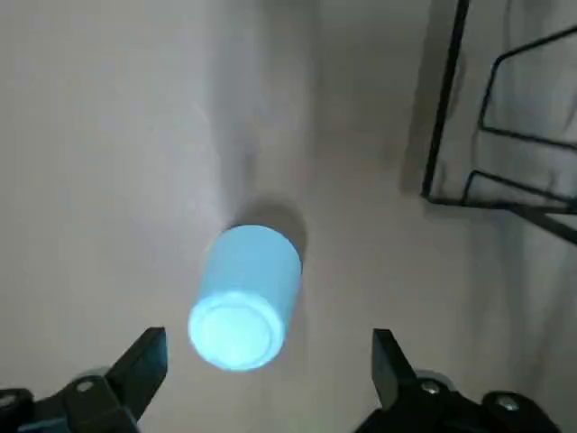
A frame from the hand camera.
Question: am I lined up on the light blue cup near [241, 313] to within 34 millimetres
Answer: yep

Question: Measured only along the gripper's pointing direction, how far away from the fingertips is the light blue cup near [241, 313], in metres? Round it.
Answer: approximately 0.03 metres

